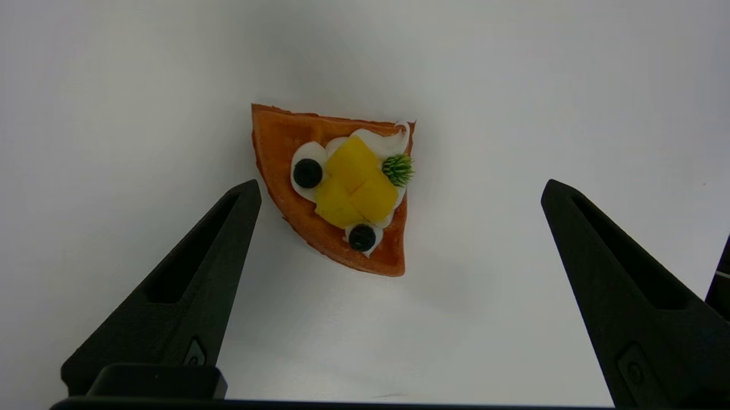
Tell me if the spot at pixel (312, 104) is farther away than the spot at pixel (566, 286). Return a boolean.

False

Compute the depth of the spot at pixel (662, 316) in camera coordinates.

7.6 cm

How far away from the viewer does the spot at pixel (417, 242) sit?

25.0 cm

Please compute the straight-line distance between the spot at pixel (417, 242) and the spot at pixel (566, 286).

12.7 cm

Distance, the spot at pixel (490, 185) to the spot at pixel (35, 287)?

28.2 cm

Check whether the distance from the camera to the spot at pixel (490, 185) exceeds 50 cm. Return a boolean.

False

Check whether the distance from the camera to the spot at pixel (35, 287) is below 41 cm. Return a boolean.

True

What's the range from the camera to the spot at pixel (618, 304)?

8.6 cm

